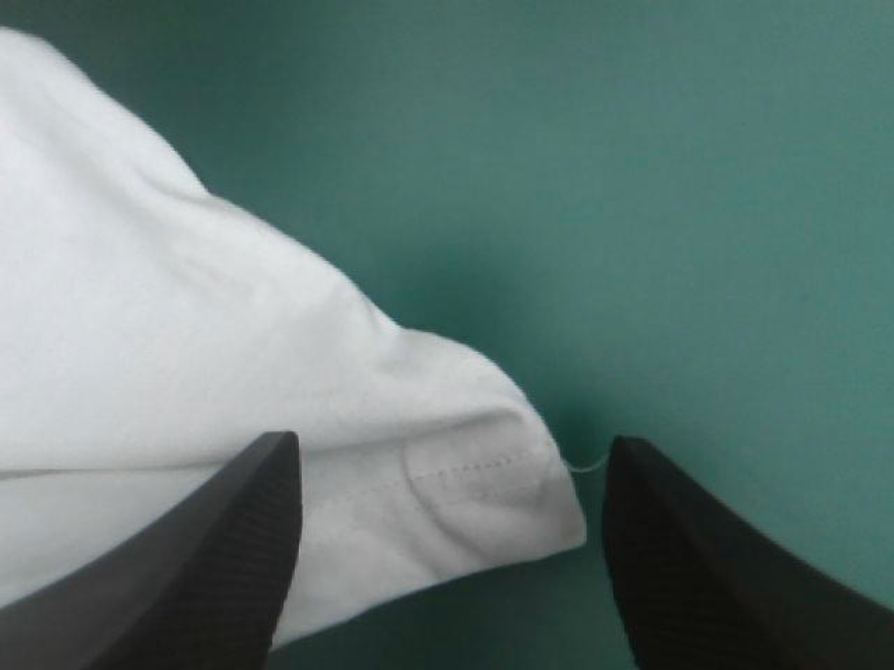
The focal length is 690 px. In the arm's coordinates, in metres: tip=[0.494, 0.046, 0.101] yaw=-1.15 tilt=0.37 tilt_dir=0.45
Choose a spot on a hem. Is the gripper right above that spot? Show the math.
Hem: pixel (482, 473)
Spot straight below the gripper: (453, 464)
Error right in the image ≈ 0.006 m
Error up in the image ≈ -0.002 m
Image right, in the arm's axes = (cos(yaw), sin(yaw)) = (cos(-1.15), sin(-1.15)) = (0.408, -0.913)
Image up, in the arm's axes = (-sin(yaw), cos(yaw)) = (0.913, 0.408)
Move = error right * image right + error up * image up = 0.006 * (0.408, -0.913) + (-0.002) * (0.913, 0.408) = (0.001, -0.006) m
New position = tip + move = (0.494, 0.046) + (0.001, -0.006) = (0.495, 0.040) m
Length of the move = sqrt(0.001^2 + (-0.006)^2) = 0.006 m
Lined up (within 0.02 m)? 0.006 < 0.02, so yes
